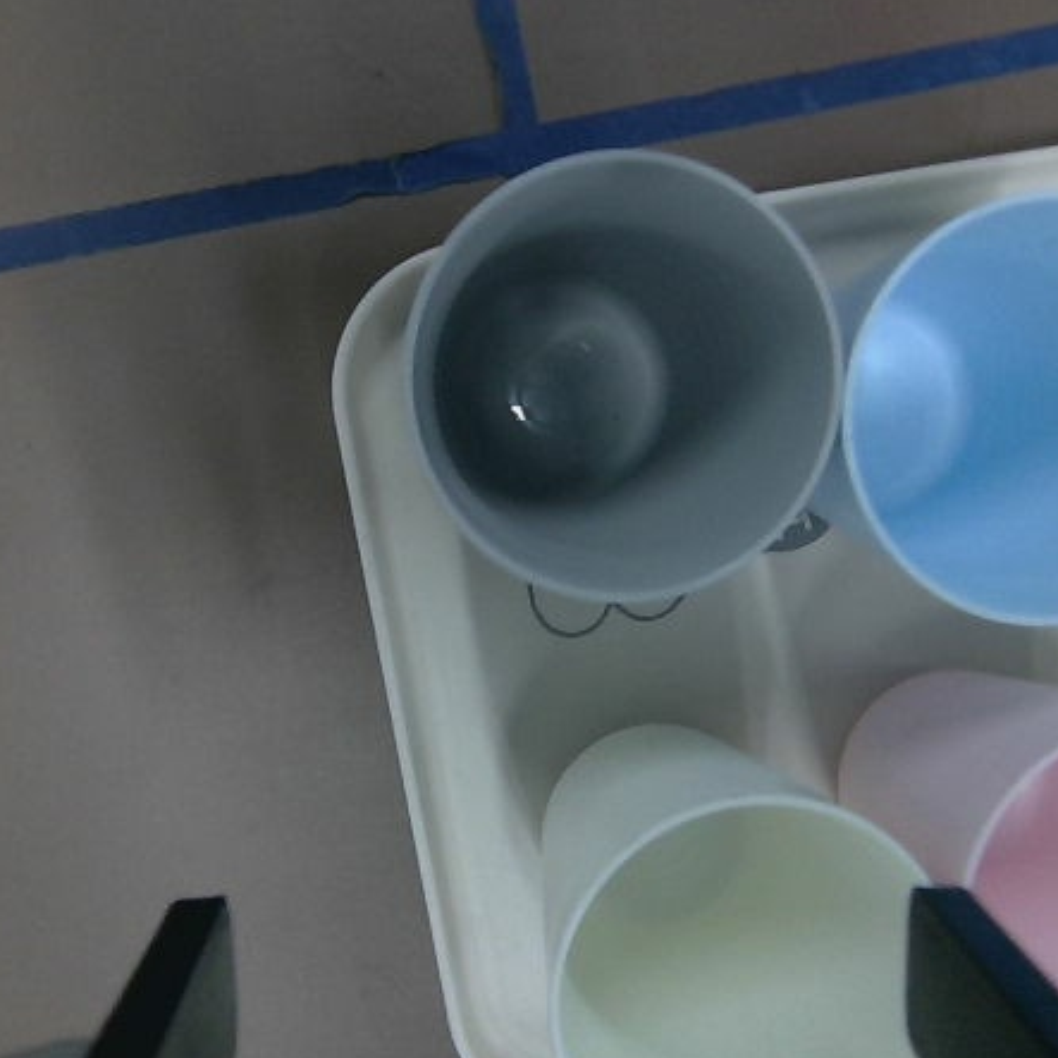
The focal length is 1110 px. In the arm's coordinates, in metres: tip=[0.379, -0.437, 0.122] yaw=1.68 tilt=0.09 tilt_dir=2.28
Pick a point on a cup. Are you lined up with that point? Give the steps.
Cup: at (722, 908)
Spot straight below the gripper: (495, 722)
Error right in the image ≈ 0.050 m
Error up in the image ≈ -0.039 m
Image right, in the arm's axes = (cos(yaw), sin(yaw)) = (cos(1.68), sin(1.68)) = (-0.109, 0.994)
Image up, in the arm's axes = (-sin(yaw), cos(yaw)) = (-0.994, -0.109)
Move = error right × image right + error up × image up = 0.050 × (-0.109, 0.994) + (-0.039) × (-0.994, -0.109) = (0.033, 0.054) m
Target = tip + move = (0.379, -0.437) + (0.033, 0.054) = (0.412, -0.383) m
Length of the move = √(0.033² + 0.054²) = 0.063 m
Lined up (within 0.02 m)? 0.063 ≥ 0.02, so no
